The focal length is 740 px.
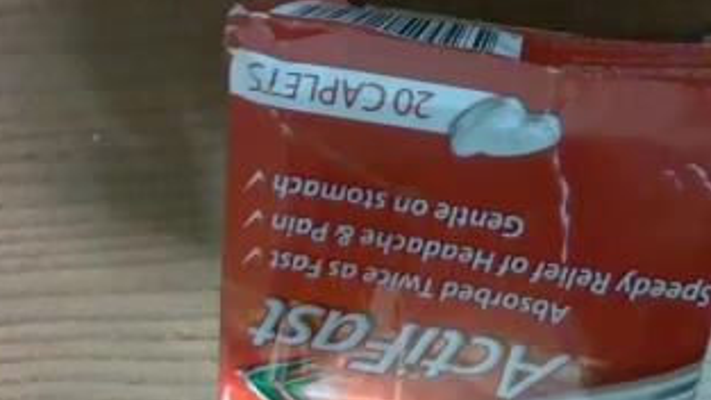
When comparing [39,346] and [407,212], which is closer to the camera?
[407,212]

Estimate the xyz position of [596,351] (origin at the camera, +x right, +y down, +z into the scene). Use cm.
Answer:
(3.0, 1.9, 8.8)

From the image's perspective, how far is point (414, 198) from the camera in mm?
89

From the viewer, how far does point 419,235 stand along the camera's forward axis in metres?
0.090

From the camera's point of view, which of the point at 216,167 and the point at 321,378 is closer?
the point at 321,378

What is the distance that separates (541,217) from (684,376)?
2.8 cm

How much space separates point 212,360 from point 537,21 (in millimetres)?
86

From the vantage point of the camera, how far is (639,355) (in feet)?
0.285

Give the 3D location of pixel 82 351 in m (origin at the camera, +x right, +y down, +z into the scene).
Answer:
(-0.050, 0.029, 0.150)

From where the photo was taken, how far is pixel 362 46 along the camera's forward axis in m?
0.089

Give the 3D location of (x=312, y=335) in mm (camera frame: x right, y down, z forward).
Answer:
(-5, 18, 99)

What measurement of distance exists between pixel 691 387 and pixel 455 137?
0.142 ft

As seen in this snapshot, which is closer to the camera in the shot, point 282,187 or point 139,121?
point 282,187

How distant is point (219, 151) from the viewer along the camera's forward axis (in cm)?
13.3

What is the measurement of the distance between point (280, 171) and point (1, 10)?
0.069 meters

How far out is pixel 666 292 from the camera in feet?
0.275

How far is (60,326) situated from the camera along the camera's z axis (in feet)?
0.491

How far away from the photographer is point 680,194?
82mm

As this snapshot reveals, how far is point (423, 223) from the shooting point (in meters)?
0.090

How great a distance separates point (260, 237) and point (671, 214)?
0.167 feet

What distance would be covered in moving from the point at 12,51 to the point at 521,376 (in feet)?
0.329
